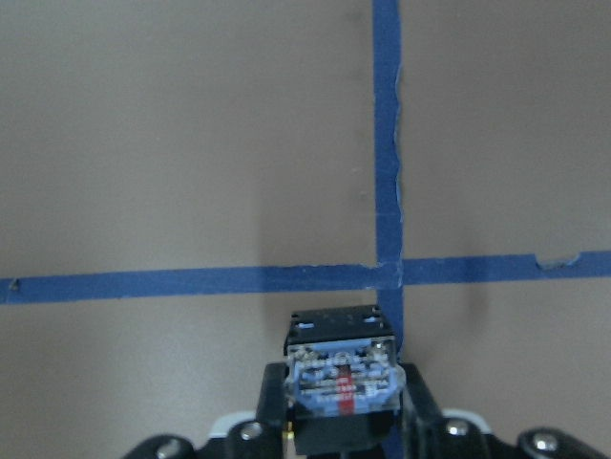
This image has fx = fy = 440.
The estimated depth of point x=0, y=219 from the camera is 163 millimeters.
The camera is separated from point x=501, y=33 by 156 millimeters.
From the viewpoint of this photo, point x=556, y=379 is 168 millimeters away.
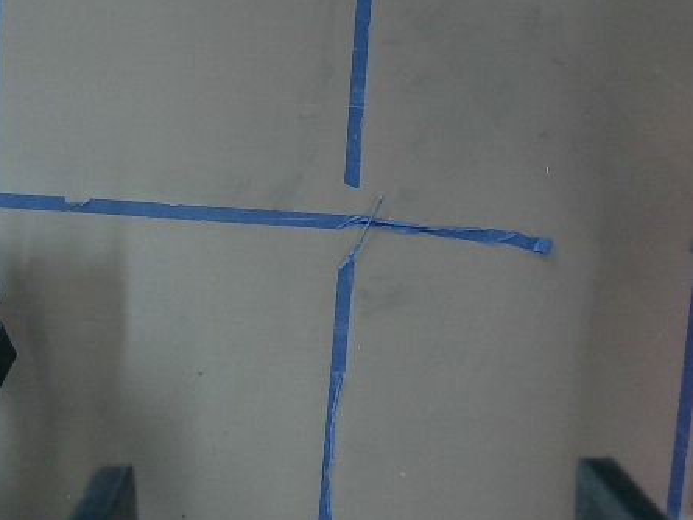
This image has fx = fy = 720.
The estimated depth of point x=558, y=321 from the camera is 493 millimeters.
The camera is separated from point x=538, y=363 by 495 millimeters.
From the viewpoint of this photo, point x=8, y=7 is 449 millimeters away.
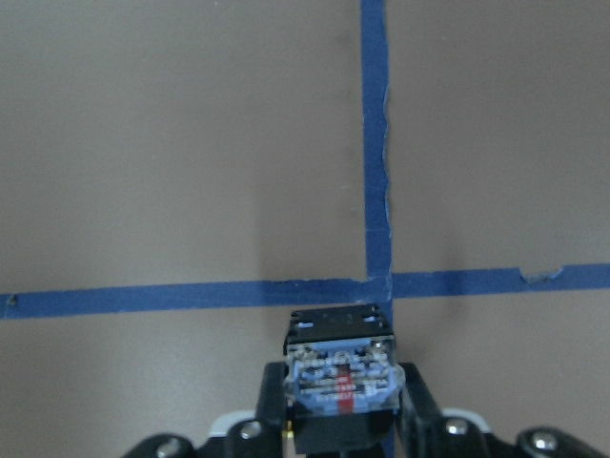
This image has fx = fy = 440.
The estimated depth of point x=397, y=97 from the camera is 163 millimeters.
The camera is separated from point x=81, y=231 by 166 millimeters.
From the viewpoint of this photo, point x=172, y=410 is 171 millimeters away.
